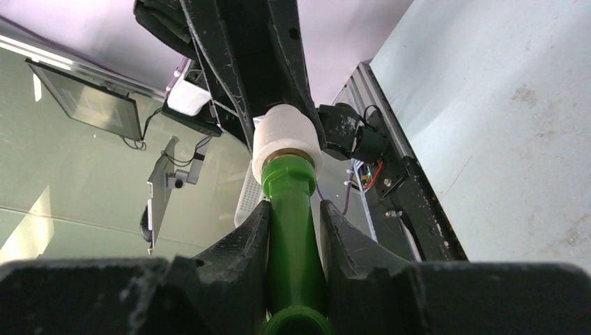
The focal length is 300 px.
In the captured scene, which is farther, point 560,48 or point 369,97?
point 369,97

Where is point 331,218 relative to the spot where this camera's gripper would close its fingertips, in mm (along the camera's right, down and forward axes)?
(13, 1, -37)

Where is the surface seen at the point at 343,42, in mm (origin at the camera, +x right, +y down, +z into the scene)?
(115, -314, 748)

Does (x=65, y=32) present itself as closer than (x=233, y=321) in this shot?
No

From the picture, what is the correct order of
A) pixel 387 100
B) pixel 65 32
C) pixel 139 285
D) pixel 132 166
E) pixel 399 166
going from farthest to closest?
pixel 132 166
pixel 65 32
pixel 387 100
pixel 399 166
pixel 139 285

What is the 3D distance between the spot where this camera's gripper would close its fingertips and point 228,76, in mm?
99

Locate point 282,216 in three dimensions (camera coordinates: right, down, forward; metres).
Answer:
(-0.006, 0.020, 0.122)

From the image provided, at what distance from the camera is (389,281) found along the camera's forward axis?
0.132 ft

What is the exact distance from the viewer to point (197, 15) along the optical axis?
19.1cm

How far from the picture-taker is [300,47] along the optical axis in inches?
7.94

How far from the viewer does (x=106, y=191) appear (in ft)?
4.603

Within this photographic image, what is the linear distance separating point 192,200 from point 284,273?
59.91 inches

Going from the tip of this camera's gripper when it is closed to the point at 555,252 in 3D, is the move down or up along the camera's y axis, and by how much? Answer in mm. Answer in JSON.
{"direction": "down", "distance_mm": 64}

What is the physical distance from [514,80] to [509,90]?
1.3 cm

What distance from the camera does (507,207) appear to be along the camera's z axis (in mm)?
340

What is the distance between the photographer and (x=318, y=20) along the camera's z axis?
70.9 cm

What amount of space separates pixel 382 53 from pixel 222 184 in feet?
3.419

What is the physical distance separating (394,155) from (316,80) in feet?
1.256

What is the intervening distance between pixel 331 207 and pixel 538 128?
335mm

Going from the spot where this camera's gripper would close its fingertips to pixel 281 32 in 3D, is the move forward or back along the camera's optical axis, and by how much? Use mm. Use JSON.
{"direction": "forward", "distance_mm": 50}

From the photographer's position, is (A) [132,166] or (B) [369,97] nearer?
(B) [369,97]

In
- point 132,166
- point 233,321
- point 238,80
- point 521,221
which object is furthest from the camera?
point 132,166

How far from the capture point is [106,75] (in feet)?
2.466

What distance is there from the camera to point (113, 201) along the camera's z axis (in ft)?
4.708

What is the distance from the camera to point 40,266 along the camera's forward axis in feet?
0.112

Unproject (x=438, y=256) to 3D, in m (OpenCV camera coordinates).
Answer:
(0.189, 0.119, 0.402)
